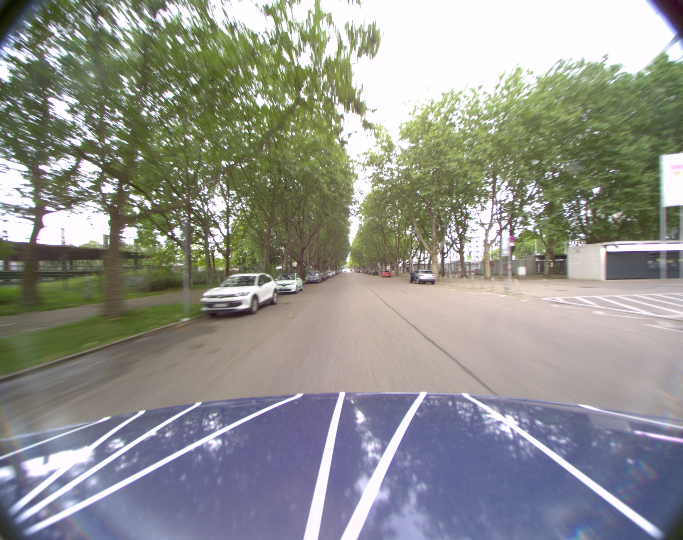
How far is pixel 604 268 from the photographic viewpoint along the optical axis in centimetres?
2253

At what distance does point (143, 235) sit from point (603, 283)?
41.1 m

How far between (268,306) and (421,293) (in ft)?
33.4

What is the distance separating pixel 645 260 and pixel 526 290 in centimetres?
1595

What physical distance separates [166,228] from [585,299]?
3216 cm

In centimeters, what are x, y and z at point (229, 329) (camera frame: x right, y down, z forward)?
(-357, 178, 757)

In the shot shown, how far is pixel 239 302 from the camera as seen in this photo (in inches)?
341

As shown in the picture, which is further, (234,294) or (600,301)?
(600,301)

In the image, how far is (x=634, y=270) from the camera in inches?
895

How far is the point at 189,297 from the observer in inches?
619

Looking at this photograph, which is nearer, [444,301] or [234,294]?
[234,294]

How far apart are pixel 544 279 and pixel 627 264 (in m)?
6.23

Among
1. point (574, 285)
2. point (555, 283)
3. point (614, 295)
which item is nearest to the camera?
point (614, 295)

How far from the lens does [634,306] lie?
1047 cm

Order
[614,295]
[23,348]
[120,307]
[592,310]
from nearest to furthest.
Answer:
[23,348] → [120,307] → [592,310] → [614,295]

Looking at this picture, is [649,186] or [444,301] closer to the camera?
[444,301]

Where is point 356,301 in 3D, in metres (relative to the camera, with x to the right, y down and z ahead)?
(0.70, 1.53, 12.66)

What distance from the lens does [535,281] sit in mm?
25018

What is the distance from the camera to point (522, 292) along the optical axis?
55.4ft

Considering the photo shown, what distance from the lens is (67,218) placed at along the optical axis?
751 inches

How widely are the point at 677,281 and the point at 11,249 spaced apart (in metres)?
47.9

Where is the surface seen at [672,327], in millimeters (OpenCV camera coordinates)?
(9854, 1635, 7170)

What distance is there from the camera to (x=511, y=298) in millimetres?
14115
